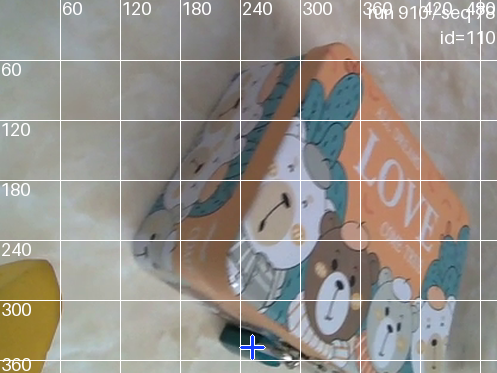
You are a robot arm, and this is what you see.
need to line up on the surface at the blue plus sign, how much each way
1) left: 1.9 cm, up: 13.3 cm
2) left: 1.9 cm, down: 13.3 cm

2

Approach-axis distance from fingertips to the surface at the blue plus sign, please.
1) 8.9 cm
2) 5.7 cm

1

